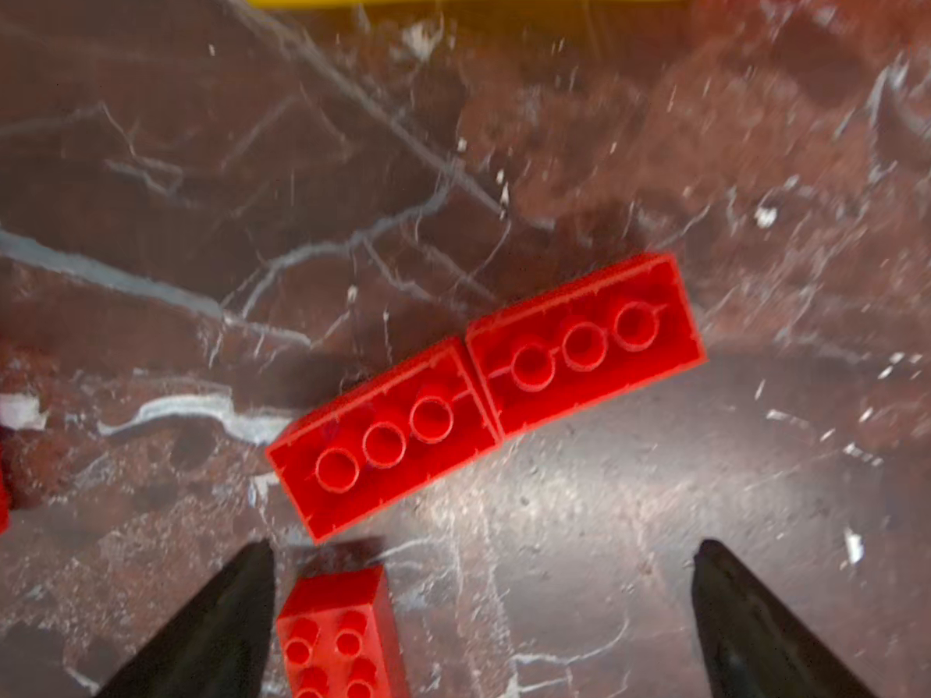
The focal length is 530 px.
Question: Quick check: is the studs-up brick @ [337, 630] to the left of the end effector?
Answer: yes

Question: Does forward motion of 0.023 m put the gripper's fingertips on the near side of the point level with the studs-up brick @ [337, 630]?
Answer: yes

